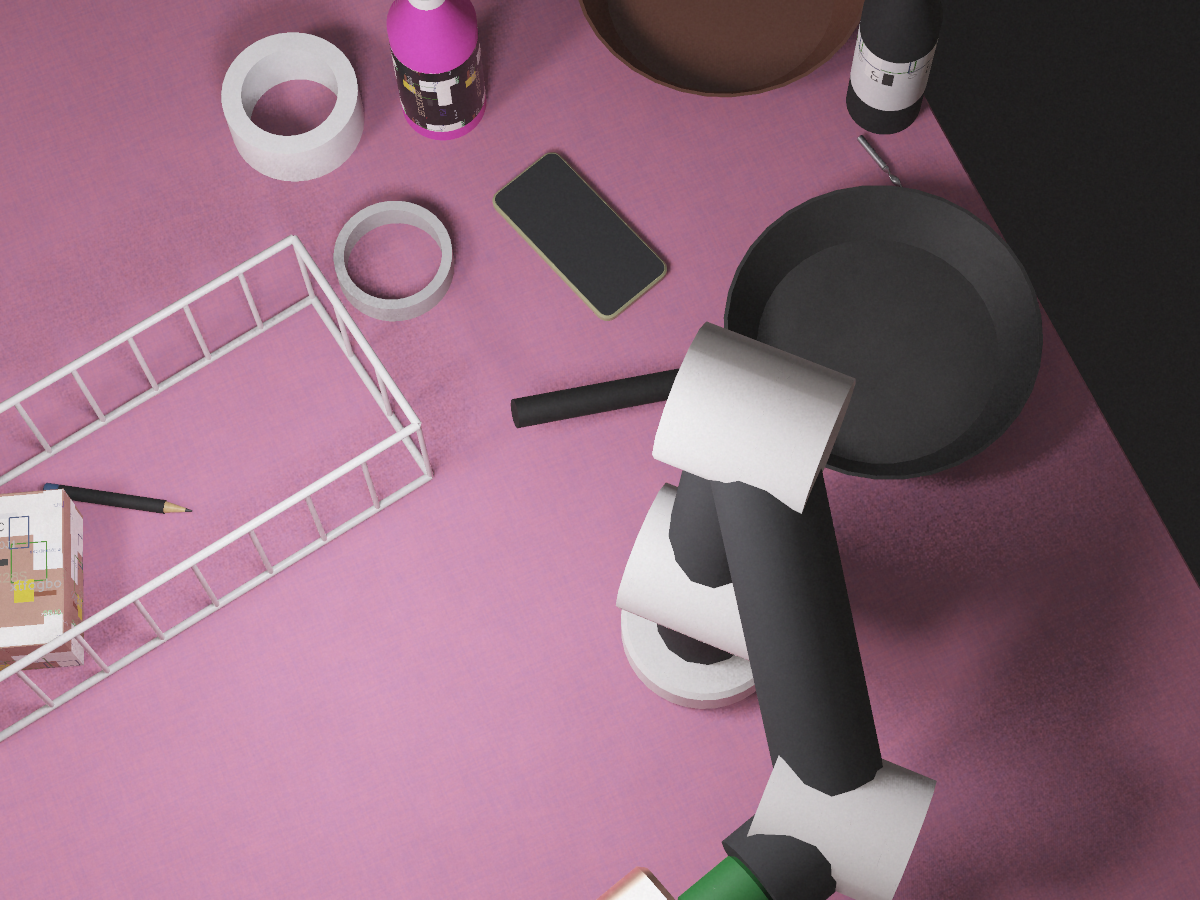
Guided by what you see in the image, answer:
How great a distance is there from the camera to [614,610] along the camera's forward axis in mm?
1707

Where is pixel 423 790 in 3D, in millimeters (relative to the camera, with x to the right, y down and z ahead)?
(-127, 246, 1664)

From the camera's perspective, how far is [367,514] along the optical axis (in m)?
1.73

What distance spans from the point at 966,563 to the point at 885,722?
0.14 m

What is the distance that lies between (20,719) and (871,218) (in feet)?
2.44

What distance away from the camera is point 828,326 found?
1.78 metres

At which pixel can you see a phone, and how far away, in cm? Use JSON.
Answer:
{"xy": [579, 236], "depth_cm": 180.1}

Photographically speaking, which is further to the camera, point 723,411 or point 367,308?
point 367,308

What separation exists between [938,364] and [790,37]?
0.30 meters

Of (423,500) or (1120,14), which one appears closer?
(423,500)

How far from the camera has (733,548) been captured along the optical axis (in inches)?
56.65

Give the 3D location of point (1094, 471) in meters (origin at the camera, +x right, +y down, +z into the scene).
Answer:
(0.373, 0.016, 1.740)

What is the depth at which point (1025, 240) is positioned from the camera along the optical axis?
2652mm

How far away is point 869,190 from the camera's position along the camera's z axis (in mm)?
1772

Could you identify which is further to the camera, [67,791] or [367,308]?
[367,308]

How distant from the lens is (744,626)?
57.51 inches

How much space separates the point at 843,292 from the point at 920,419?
119 millimetres

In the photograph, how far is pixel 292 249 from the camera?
180.9 cm
